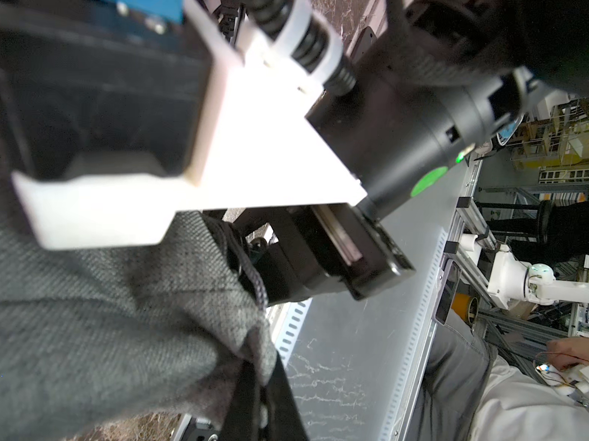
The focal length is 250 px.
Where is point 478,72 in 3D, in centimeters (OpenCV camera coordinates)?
(5.0, -3.8, 7.7)

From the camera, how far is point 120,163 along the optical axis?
0.040 meters

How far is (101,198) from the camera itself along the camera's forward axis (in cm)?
4.3

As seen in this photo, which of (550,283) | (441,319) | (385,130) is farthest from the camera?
(550,283)

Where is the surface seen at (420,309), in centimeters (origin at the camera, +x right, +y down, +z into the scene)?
(29.3, 19.7, 64.1)

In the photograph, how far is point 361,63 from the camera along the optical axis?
0.095m

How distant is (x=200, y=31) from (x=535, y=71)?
80mm

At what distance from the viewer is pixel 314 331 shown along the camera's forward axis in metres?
0.411

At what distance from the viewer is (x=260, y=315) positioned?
8.1 centimetres

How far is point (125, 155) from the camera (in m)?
0.040

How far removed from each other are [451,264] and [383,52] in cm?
74.4

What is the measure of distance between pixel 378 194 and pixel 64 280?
0.099 m

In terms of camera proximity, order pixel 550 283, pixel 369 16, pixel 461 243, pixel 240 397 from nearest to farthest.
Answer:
pixel 240 397
pixel 369 16
pixel 461 243
pixel 550 283

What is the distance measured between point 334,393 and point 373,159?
478 mm

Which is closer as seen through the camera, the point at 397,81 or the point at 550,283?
the point at 397,81

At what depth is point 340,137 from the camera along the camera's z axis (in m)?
0.093

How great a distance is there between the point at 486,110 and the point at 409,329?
62.2 cm

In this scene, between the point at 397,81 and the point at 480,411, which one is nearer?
the point at 397,81

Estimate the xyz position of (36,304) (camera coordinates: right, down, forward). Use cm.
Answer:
(-6.1, 1.9, 5.1)

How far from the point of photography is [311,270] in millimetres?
86

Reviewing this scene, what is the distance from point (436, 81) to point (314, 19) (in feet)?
0.134

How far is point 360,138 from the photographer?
0.298 ft

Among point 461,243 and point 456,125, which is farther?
point 461,243
